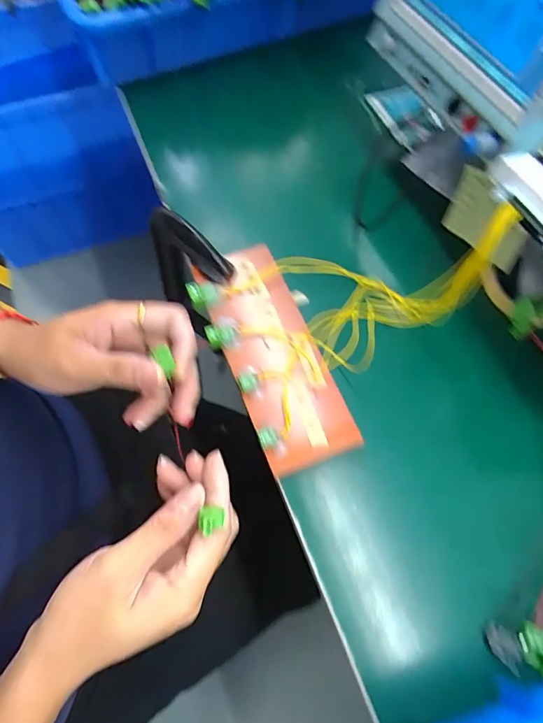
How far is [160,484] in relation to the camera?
0.959 feet

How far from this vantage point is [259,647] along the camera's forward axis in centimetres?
80.3

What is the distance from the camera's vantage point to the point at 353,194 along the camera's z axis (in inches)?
21.74

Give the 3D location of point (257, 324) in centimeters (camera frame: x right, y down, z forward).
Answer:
(-1.2, -3.1, 36.2)

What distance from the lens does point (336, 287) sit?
0.380 metres

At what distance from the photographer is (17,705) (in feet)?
0.763

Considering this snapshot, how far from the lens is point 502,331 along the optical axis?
1.233 feet

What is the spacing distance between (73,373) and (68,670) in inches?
6.62

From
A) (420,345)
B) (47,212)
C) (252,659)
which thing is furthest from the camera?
(47,212)

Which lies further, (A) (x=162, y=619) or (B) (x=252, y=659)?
(B) (x=252, y=659)

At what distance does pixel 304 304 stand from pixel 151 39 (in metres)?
0.360

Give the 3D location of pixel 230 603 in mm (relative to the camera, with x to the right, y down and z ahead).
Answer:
(-45, 267, 468)

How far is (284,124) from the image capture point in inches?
21.70

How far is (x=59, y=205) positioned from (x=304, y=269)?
101.5 cm

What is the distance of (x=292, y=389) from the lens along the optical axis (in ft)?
1.102

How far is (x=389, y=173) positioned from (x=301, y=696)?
2.855 feet

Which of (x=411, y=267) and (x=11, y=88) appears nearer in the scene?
(x=411, y=267)

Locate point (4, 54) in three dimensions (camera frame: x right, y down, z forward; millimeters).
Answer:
(-615, -708, 978)

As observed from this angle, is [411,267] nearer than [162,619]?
No

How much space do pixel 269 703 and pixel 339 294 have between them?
0.791m

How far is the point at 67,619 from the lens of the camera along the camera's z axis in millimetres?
231

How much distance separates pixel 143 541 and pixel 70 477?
0.519 ft

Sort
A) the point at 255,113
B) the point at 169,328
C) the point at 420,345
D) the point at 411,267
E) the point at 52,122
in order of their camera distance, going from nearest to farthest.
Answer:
the point at 169,328 → the point at 420,345 → the point at 411,267 → the point at 255,113 → the point at 52,122
